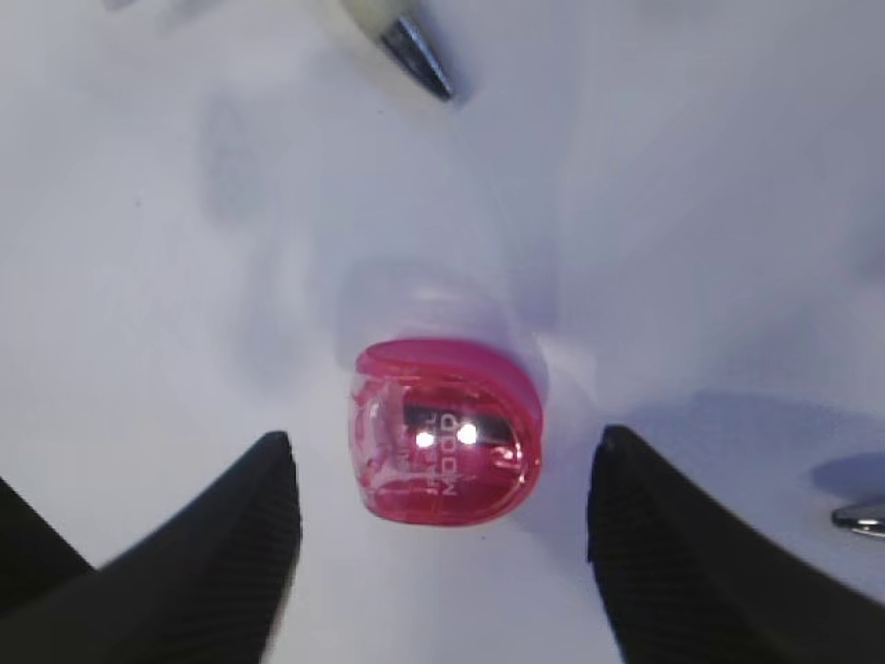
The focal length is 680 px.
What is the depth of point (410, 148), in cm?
14.1
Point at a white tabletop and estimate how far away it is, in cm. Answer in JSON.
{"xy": [719, 209], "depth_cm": 13.3}
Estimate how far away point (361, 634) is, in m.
0.174
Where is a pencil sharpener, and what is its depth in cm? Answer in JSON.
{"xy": [445, 448], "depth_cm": 13.8}
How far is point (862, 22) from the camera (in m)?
0.122
